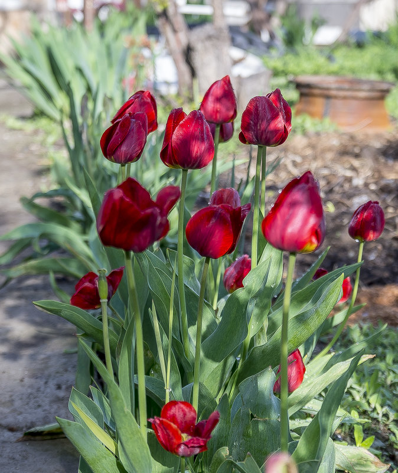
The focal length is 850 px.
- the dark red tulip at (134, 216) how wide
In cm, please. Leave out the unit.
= 7.2
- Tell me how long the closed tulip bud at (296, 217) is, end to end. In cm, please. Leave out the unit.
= 6.5
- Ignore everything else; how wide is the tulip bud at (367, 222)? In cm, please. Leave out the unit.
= 4.4
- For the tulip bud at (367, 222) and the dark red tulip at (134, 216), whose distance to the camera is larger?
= tulip bud
